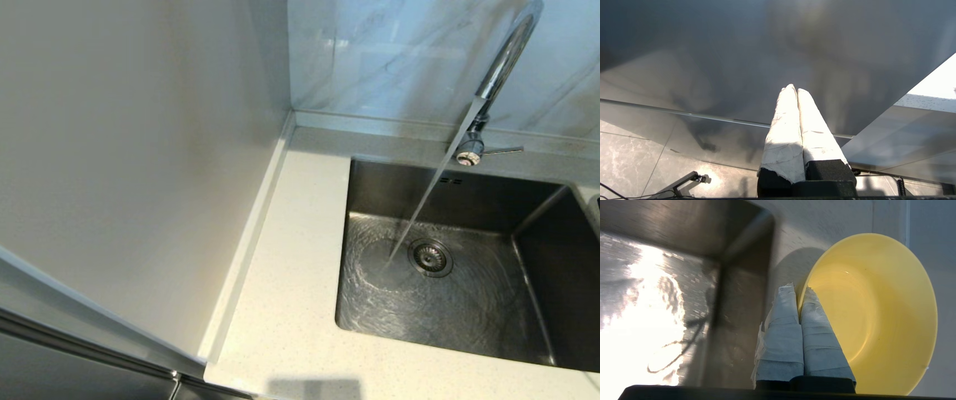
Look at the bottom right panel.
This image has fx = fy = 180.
Q1. What distance separates pixel (704, 298) from the camera?
A1. 378 mm.

Q2. In this picture, how far from the camera is the table near (822, 222)?
A2. 241 mm.

Q3. From the camera's point of view, how much farther is pixel (620, 225) than the bowl near (877, 311)?
A3. 76 mm.

Q4. Give an estimate of the distance between the bowl near (877, 311) and the table near (822, 222).
A4. 135 mm.

Q5. Between pixel (620, 225) and pixel (824, 245), what's the distance?
A5. 315 mm.

Q6. Of pixel (734, 323) and pixel (824, 245), which has the smaller depth?
A6. Pixel (824, 245).

Q7. Say whether pixel (823, 247) sits closer to the lens than pixel (721, 276) does.
A7. Yes.

